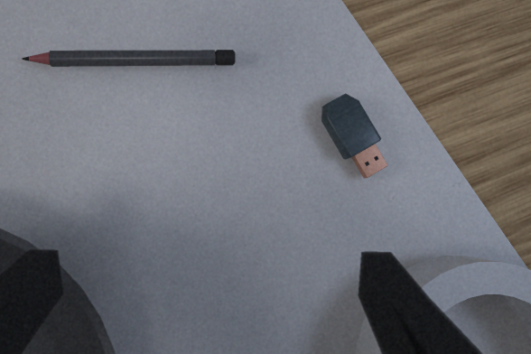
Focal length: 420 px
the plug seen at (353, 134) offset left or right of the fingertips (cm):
right 5.9
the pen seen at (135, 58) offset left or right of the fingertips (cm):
left 4.1
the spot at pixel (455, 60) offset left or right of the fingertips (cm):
right 11.8
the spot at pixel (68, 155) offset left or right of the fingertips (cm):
left 7.0
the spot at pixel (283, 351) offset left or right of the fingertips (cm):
right 2.6
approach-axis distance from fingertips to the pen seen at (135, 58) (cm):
9.5
